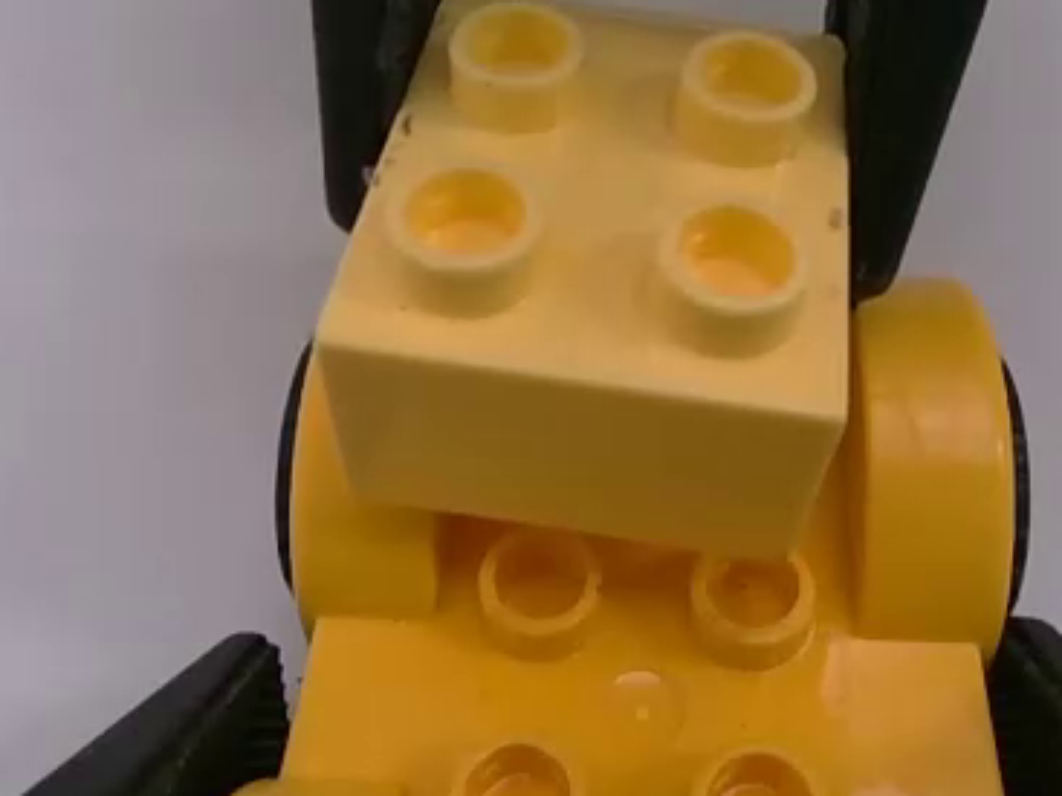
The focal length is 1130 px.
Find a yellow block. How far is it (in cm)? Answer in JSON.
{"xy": [585, 316], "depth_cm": 7.0}
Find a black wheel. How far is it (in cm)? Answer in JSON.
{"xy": [290, 424], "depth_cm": 9.5}
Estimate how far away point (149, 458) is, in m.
0.119
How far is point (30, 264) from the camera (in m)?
0.135
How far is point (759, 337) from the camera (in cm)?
6.8
